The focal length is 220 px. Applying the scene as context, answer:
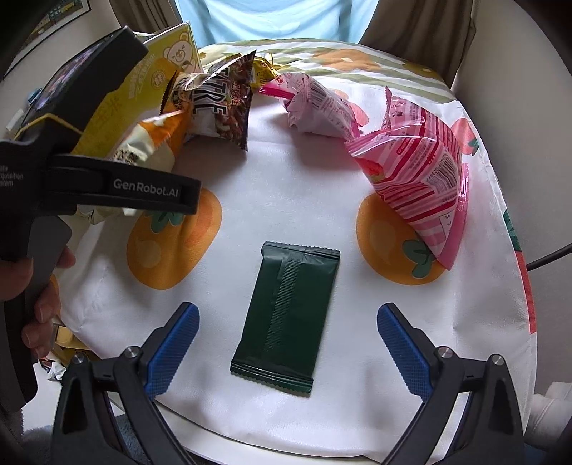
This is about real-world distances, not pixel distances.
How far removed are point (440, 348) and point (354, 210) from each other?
0.387 feet

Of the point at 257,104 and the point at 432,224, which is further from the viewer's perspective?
the point at 257,104

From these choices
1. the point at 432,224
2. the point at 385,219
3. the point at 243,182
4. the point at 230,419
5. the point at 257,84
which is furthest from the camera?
the point at 257,84

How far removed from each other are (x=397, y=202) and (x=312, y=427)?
0.16 m

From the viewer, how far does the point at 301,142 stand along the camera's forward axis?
19.2cm

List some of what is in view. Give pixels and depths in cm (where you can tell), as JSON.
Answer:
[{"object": "fruit-print cloth", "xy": [286, 200], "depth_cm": 16.7}, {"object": "dark green flat packet", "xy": [286, 318], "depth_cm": 13.1}, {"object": "yellow box", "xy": [172, 54]}]

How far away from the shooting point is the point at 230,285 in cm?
14.2

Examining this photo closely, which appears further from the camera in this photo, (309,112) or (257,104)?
(257,104)

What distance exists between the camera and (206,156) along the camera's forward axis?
193 millimetres

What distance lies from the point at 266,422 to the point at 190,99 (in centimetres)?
25.2

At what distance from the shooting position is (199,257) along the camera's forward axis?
5.94 inches

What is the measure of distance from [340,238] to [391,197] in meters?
0.05

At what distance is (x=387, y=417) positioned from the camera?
0.09 m

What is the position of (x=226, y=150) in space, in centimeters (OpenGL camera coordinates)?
(-5.8, 9.0, -19.4)

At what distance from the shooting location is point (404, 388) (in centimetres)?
10.4

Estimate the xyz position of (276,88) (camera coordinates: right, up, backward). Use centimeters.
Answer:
(-1.0, 16.1, -18.8)

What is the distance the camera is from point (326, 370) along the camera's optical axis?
11.6cm

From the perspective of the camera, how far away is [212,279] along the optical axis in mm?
144
